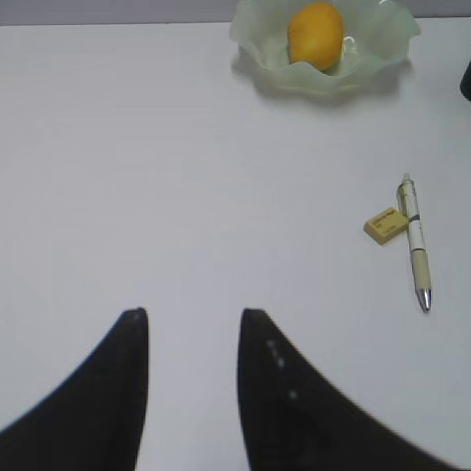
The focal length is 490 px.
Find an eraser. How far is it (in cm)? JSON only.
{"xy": [387, 224], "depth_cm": 42.6}
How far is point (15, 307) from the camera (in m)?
0.40
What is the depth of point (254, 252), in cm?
42.6
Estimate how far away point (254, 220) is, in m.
0.45
